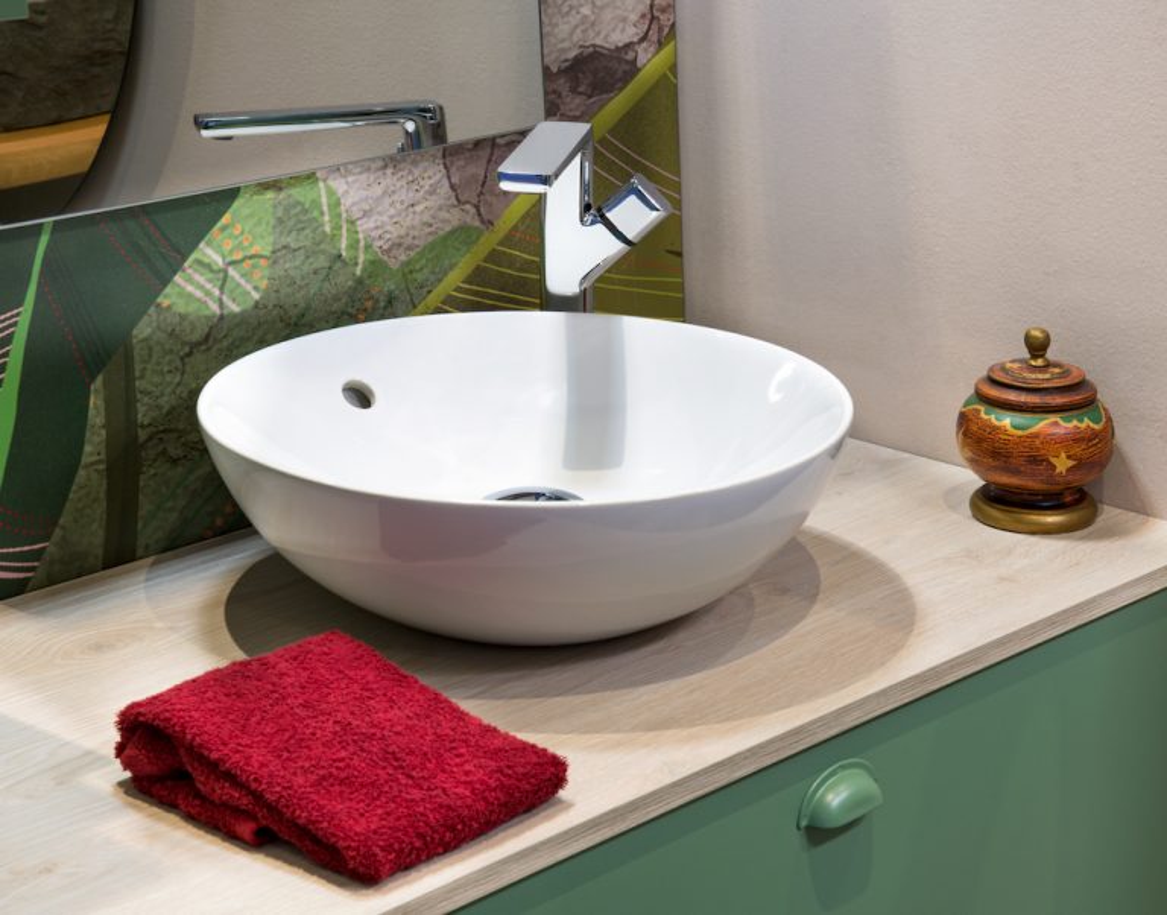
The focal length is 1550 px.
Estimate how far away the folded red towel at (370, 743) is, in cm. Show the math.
Edge pixels: (116, 720), (567, 771)
Real size ≈ 28.1 cm
Size in pixels = √((567 − 116)² + (771 − 720)²) = 454 px
Distance from the camera = focal length × real size / size in pixels = 1550 × 28.1 / 454 = 95.9 cm
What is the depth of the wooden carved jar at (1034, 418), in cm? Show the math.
Edge pixels: (1034, 327), (1034, 534)
Real size ≈ 17.6 cm
Size in pixels = 534 − 327 = 207 px
Distance from the camera = focal length × real size / size in pixels = 1550 × 17.6 / 207 = 131.8 cm
